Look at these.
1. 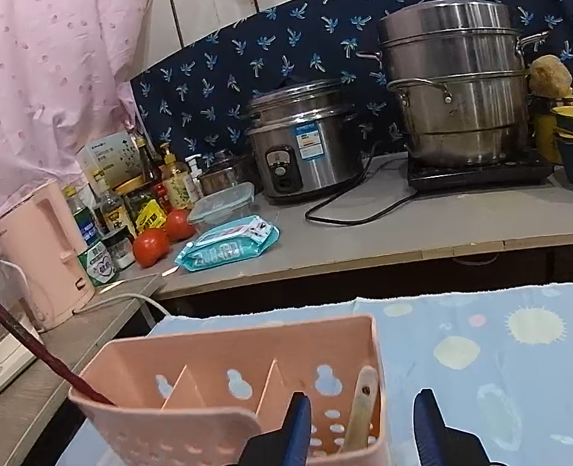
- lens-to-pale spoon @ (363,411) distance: 0.193 m
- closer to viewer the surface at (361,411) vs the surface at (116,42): the surface at (361,411)
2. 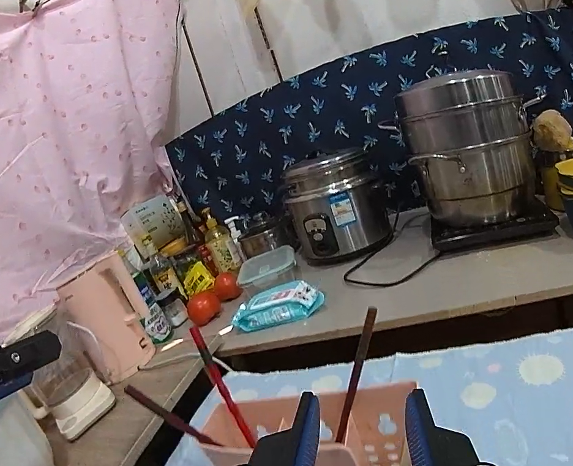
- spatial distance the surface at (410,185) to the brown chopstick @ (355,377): 0.950 m
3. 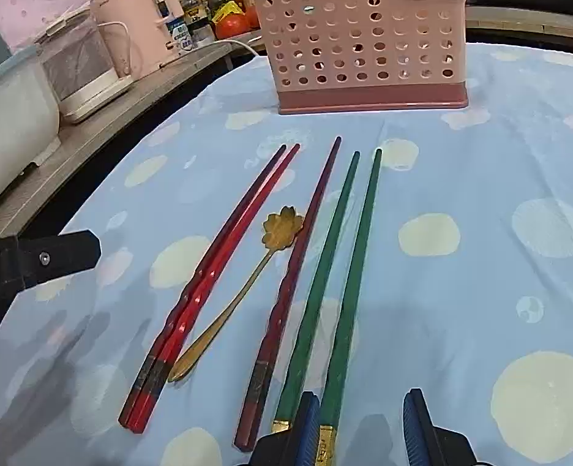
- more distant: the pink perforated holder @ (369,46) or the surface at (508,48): the surface at (508,48)
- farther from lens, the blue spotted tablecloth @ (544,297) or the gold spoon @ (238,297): the gold spoon
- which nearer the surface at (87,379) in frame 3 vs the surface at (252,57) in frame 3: the surface at (87,379) in frame 3
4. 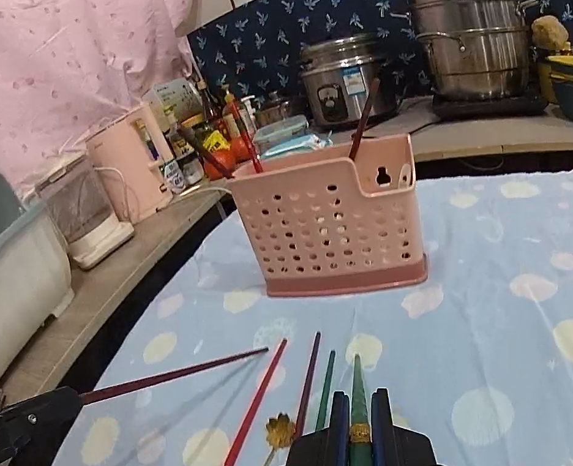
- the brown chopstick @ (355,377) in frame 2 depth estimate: 0.275 m
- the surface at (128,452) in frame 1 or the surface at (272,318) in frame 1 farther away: the surface at (272,318) in frame 1
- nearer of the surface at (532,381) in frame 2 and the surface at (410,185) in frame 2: the surface at (532,381) in frame 2
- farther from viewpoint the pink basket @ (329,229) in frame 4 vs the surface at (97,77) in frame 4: the surface at (97,77) in frame 4
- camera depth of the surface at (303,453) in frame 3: 0.083 m
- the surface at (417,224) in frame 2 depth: 1.037 m
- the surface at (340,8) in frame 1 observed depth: 0.902 m
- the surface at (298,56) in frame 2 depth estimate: 1.194 m
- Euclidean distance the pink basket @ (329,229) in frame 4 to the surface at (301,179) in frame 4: 0.058 m
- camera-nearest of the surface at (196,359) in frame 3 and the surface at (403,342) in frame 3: the surface at (403,342) in frame 3
